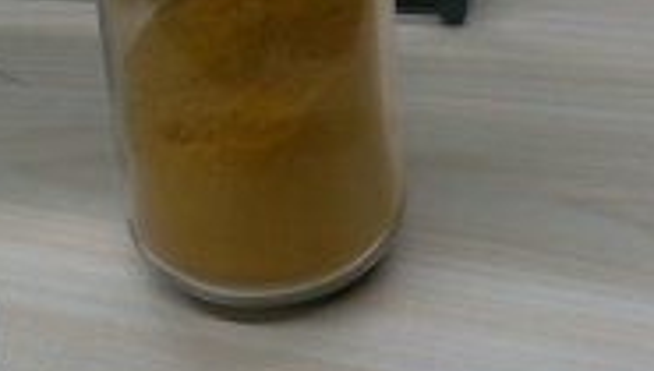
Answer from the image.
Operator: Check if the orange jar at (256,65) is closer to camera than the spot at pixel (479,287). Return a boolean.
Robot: true
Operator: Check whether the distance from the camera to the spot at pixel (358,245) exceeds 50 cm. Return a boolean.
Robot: false
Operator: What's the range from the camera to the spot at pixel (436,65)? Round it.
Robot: approximately 37 cm
